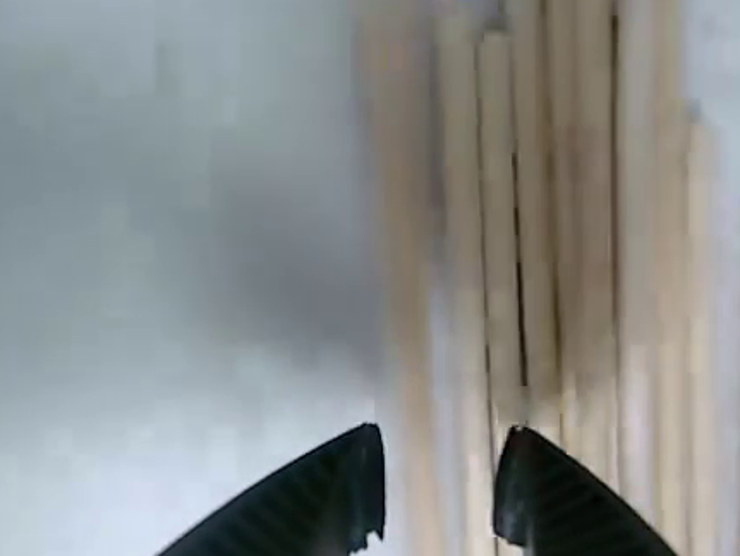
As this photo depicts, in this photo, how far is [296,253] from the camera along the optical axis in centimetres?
13.4

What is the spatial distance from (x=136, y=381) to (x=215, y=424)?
0.015m

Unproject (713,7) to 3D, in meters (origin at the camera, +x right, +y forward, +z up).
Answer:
(0.059, 0.132, 0.046)

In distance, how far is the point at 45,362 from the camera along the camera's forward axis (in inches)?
5.27

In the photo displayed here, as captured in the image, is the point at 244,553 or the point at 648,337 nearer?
the point at 244,553

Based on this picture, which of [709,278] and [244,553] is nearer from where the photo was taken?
[244,553]

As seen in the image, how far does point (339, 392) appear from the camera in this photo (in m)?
0.139

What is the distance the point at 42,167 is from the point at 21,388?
1.47 inches

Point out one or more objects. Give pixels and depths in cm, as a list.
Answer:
- sticks [569,251]: 13.7 cm

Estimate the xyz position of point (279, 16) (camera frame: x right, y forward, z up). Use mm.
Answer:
(-14, 127, 42)

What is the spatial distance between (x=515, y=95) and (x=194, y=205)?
57 mm

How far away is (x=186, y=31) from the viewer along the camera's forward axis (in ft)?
0.415

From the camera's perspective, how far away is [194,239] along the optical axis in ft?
0.434

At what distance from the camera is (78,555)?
0.140m

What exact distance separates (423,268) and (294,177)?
1.06 inches

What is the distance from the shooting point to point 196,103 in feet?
0.422

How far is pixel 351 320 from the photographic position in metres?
0.137
